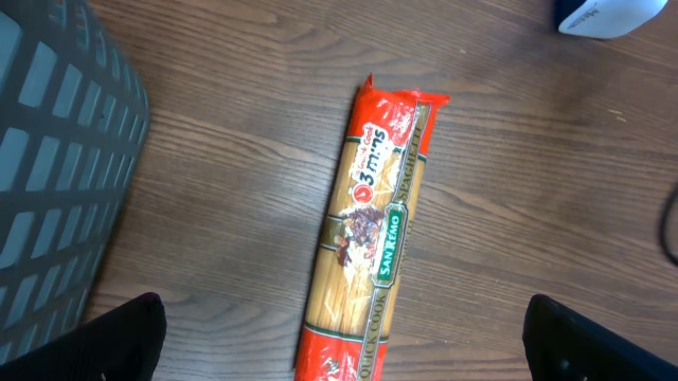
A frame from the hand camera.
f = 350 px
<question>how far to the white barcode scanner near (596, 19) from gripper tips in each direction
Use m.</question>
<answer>right 0.278 m, up 0.078 m, forward 0.343 m</answer>
